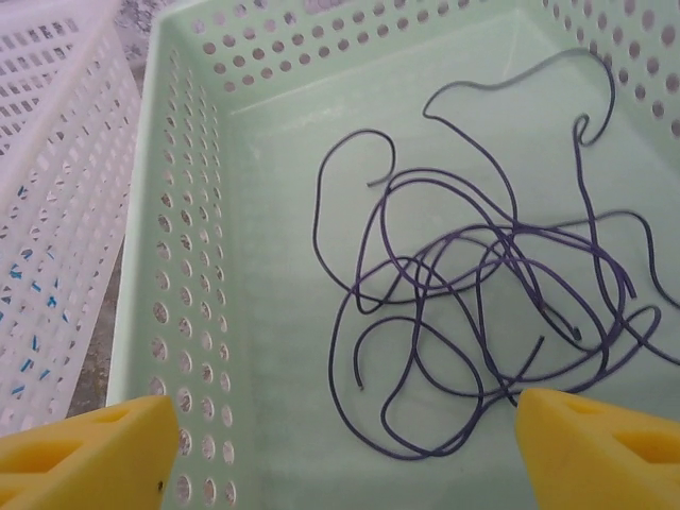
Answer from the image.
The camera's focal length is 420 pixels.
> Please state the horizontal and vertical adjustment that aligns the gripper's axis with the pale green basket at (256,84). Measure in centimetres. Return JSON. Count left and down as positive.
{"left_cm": 6.4, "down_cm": -5.6}
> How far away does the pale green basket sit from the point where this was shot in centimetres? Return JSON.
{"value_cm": 30.9}
